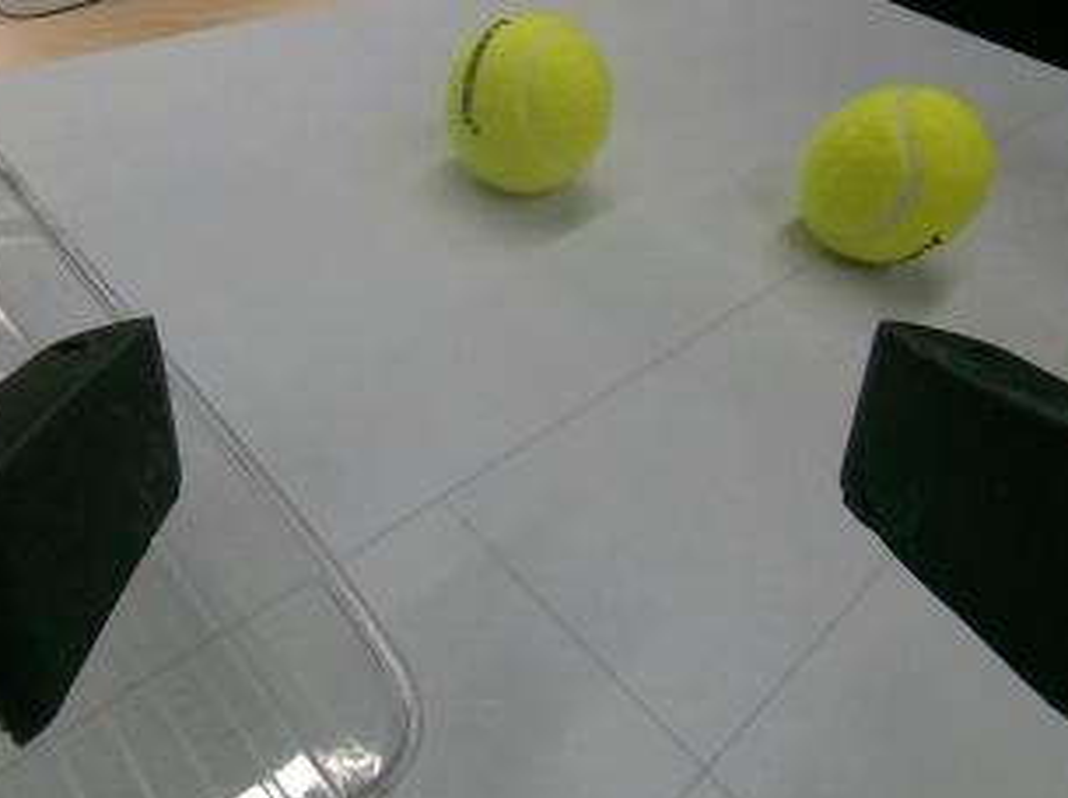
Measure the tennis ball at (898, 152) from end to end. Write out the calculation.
Actual size ~ 6.4 cm
Edges: (898, 85), (898, 260)
Size in pixels = 260 - 85 = 175 px
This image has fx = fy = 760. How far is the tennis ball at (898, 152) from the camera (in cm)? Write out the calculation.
Distance = focal length * actual size / size in pixels = 760 * 6.4 / 175 = 27.8 cm
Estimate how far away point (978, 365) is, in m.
0.076
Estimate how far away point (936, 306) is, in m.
0.298
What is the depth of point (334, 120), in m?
0.338
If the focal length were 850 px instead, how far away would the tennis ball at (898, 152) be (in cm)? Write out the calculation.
Distance = focal length * actual size / size in pixels = 850 * 6.4 / 175 = 31.1 cm
